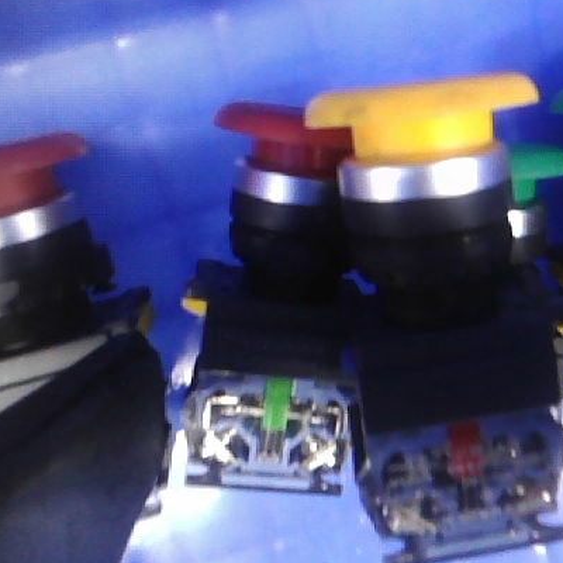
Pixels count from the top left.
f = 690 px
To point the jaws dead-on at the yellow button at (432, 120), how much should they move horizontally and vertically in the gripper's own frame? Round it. right: 1 centimeter, up: 5 centimeters
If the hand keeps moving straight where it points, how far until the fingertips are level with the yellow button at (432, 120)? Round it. approximately 2 centimeters
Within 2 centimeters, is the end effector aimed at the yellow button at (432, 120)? no
